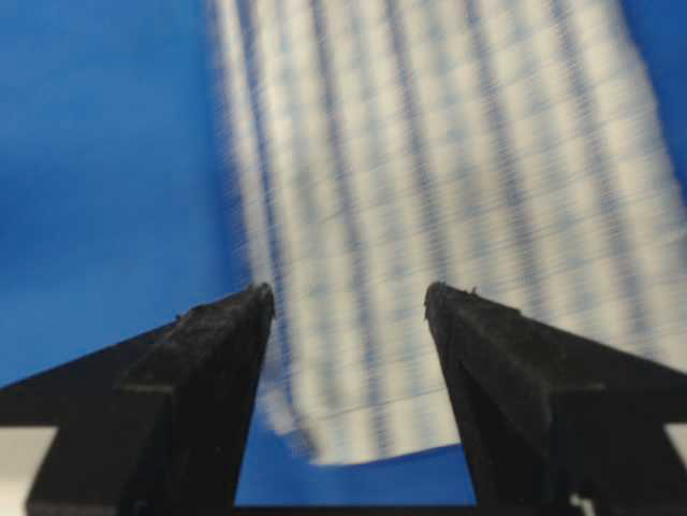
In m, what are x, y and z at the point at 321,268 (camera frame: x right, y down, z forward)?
(-0.006, 0.000, 0.239)

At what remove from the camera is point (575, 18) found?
0.751ft

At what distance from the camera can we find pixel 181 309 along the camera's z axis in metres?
0.252

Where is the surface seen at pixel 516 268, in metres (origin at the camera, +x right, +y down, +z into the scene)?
(0.056, 0.000, 0.219)

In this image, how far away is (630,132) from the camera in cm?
21.7

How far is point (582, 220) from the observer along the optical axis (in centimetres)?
21.6

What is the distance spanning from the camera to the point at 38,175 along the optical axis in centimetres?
27.9

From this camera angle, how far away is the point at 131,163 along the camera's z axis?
26.9cm

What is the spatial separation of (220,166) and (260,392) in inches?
3.33

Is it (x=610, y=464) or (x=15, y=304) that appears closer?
(x=610, y=464)

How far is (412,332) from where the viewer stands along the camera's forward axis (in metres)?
0.228

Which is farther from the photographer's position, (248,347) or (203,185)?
(203,185)

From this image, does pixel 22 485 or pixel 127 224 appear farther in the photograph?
pixel 127 224

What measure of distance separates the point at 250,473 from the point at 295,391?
1.23 inches

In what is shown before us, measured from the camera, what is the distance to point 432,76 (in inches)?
9.34

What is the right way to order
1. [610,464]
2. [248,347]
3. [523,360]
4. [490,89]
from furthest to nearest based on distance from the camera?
[490,89], [248,347], [523,360], [610,464]

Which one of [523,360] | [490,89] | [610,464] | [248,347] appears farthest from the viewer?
[490,89]

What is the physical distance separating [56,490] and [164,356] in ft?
0.089

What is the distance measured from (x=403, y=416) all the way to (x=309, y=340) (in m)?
0.040

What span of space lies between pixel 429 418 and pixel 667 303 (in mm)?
79

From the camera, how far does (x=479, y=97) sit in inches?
9.11

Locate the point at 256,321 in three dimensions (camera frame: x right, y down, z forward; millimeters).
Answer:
(-17, 11, 144)

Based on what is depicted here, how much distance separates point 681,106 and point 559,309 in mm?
74
